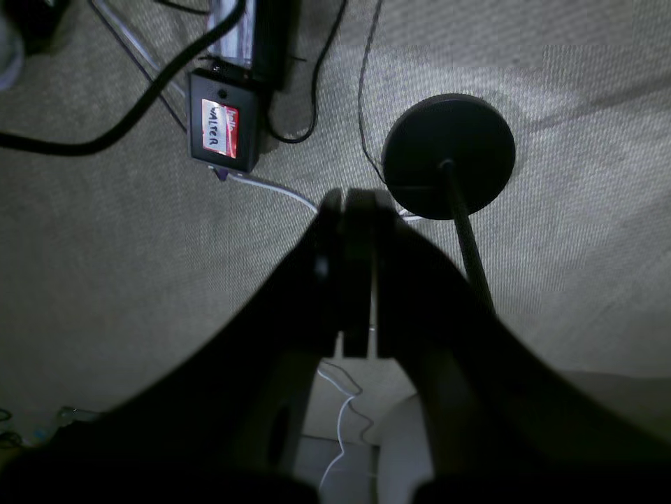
Point [110, 304] to the labelled black box near [224, 129], how far?
about 64.4 cm

camera to the labelled black box near [224, 129] distance pls
about 54.2 cm

Work out how far point [529, 52] is from the camera's viewpoint.
about 49.0 cm

Give me the range from the camera to point [658, 193].
about 60.1 cm

